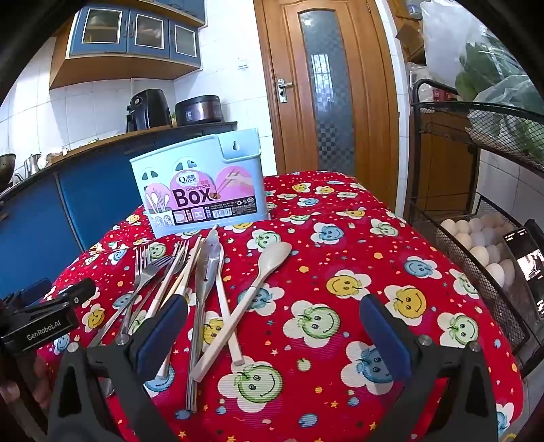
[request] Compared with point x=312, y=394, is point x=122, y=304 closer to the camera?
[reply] nope
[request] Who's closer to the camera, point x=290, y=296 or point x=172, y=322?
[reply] point x=172, y=322
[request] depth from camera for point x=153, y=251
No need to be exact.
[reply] 0.25 metres
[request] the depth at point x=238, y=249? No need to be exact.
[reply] 0.24 metres
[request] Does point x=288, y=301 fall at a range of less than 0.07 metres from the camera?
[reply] nope
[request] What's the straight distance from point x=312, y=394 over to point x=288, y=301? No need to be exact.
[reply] 0.08 metres
